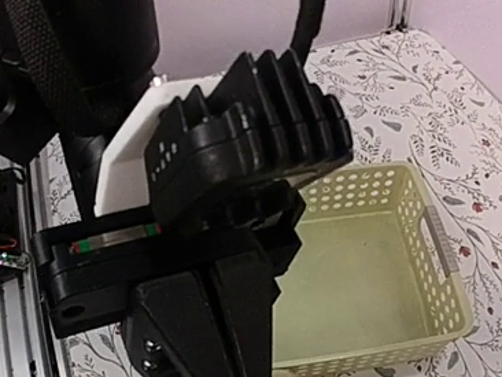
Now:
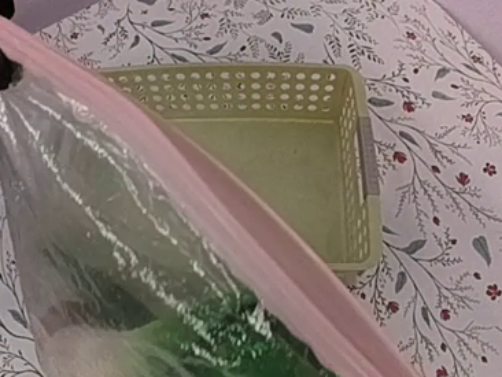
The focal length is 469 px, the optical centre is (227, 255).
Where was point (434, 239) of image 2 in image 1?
[486, 326]
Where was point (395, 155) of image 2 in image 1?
[461, 249]
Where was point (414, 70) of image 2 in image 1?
[486, 175]
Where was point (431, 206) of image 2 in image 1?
[487, 297]
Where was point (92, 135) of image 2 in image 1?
moved
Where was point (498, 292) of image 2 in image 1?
out of view
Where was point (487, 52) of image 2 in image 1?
out of view
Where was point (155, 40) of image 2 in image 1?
hidden
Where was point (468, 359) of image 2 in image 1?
out of view
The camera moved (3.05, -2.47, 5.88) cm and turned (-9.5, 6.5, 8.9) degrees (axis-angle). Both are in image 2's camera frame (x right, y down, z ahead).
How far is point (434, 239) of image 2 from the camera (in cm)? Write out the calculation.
In image 1: (486, 326)
Lens distortion: too large to triangulate
Estimated depth ≈ 43.4 cm
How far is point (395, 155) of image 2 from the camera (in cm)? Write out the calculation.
In image 1: (461, 249)
Lens distortion: too large to triangulate
Estimated depth ≈ 47.1 cm
